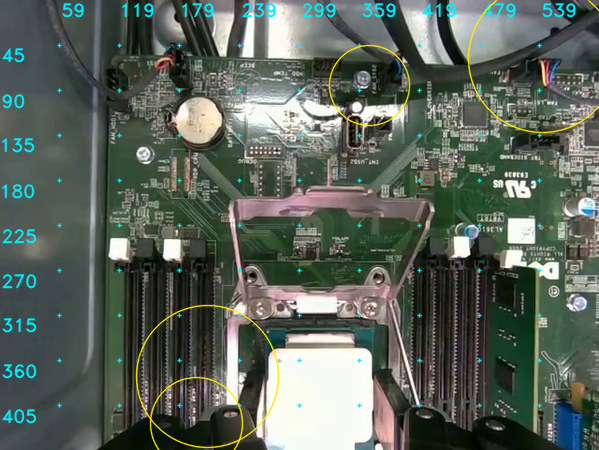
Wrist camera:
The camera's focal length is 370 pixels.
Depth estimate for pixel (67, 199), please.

Depth: 0.136 m.

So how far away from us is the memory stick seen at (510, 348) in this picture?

Estimated at 0.147 m.

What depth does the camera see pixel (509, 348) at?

Roughly 0.148 m.

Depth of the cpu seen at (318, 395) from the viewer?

0.147 m.

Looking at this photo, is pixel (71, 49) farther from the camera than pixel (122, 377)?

nope

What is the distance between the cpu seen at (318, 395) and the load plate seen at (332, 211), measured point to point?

roughly 0.076 m

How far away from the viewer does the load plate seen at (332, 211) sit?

The load plate seen at (332, 211) sits about 0.164 m away.

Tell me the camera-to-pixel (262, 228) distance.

Depth: 0.162 m.

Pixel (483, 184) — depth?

I'd say 0.167 m.

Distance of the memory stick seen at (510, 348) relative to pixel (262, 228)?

I'd say 0.112 m.

